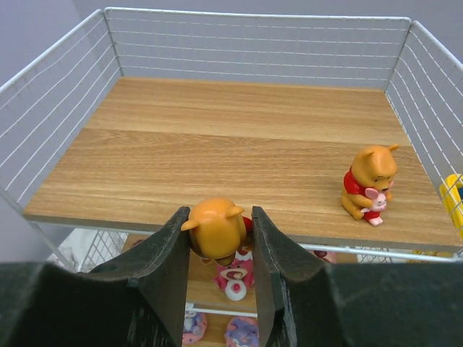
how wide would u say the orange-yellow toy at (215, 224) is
~3.0 cm
